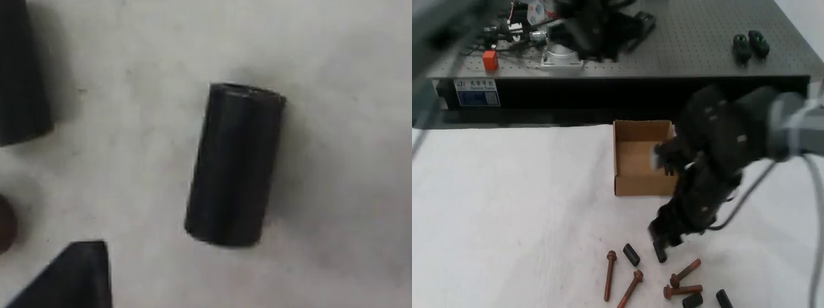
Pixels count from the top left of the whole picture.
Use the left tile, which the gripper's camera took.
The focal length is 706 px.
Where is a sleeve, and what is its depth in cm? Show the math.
Location: (236, 165)
Opposite edges: (219, 246), (250, 87)
Span in the image = sqrt((250 - 219)**2 + (246 - 87)**2) = 162 px
Physical span ~ 3.5 cm
Distance from the camera = focal length * physical span / span in the image = 706 * 3.5 / 162 = 15.3 cm
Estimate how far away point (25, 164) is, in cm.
16.9
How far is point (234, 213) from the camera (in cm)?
15.0
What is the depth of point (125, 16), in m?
0.165
